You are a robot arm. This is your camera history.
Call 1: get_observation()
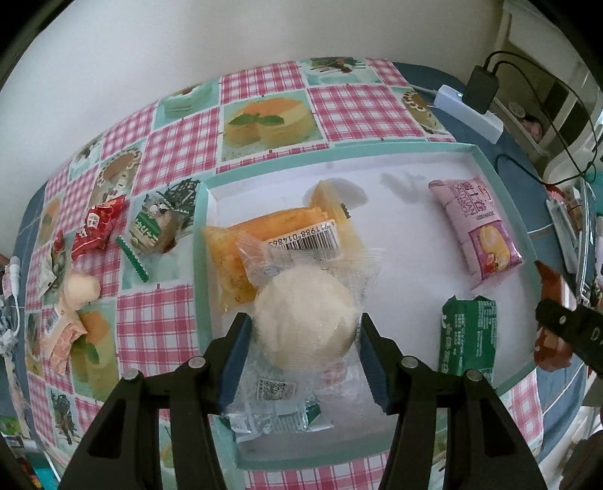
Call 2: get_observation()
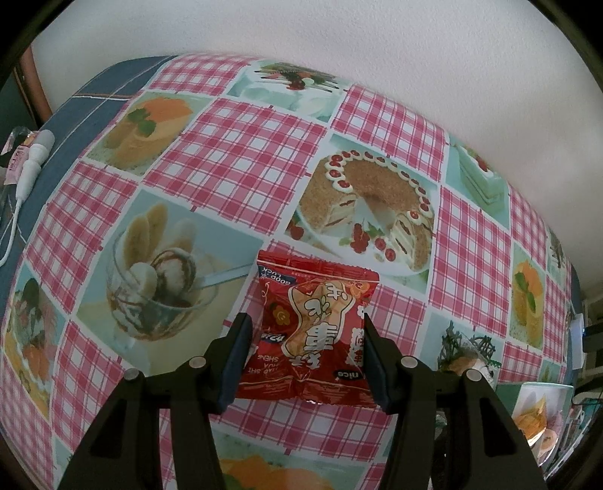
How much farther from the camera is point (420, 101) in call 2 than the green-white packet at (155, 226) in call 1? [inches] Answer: 1.5 inches.
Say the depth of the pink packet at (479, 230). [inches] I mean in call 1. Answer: 5.6 inches.
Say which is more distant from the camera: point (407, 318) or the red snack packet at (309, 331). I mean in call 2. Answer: Point (407, 318).
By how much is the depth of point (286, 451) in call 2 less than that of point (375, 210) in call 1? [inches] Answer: 3.3 inches.
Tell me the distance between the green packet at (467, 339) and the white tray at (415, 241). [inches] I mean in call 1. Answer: 3.6 inches.
